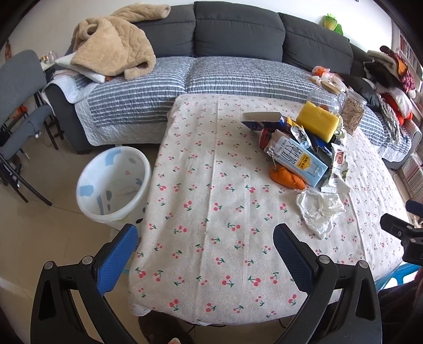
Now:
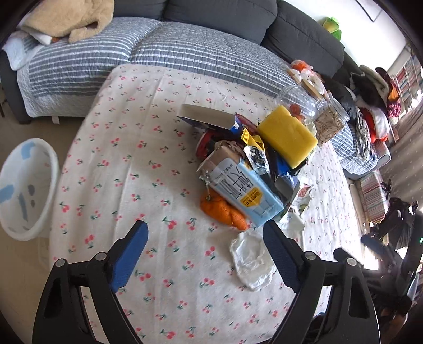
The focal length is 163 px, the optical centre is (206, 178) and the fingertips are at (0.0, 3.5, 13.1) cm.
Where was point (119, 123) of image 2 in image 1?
[197, 132]
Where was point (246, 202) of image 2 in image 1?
[301, 166]
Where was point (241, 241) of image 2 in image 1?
[303, 196]
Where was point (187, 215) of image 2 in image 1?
[262, 183]
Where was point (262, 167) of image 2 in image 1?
[305, 142]
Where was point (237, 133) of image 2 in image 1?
[284, 125]
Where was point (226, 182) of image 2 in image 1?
[284, 153]
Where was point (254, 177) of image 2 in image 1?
[302, 147]
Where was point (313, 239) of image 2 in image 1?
[360, 201]
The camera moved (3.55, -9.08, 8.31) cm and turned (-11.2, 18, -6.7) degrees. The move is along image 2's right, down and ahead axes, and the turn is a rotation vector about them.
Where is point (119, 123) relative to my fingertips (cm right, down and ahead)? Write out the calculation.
In image 1: (197, 132)
Lens distortion: too large to triangulate
Depth by eye ≈ 24.0 cm
Right of the camera ≈ -15.2 cm
Down from the camera ≈ -9.6 cm
From the fingertips = (right, down, depth) − fingertips = (-15.2, -9.6, 24.0) − (0.0, 3.5, 13.1) = (-15.2, -13.1, 10.9) cm
Would the fingertips close on that exact spot? no
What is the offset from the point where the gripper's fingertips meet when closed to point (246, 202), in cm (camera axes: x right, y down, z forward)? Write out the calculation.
In image 1: (301, 166)
Lens distortion: noticeable, but triangulation still works here
Without the rotation = (301, 166) rotated by (11.2, -18, 6.7) degrees = (245, 144)
Disparity in y = 144 − 202 = -58 px
Pixels from centre = 144 − 178 = -34 px
Depth = (focal length × move down − pixels from centre × move ahead) ÷ disparity = (163 × (-9.08) − (-34) × 8.31) ÷ (-58) = (-1480.04 − (-282.54)) ÷ (-58) = -1197.5 ÷ (-58) = 20.6 cm
Right of the camera ≈ 5.2 cm
Down from the camera ≈ 3.2 cm
From the fingertips = (right, down, depth) − fingertips = (5.2, 3.2, 20.6) − (0.0, 3.5, 13.1) = (5.2, -0.3, 7.5) cm
Would the fingertips close on that exact spot? no
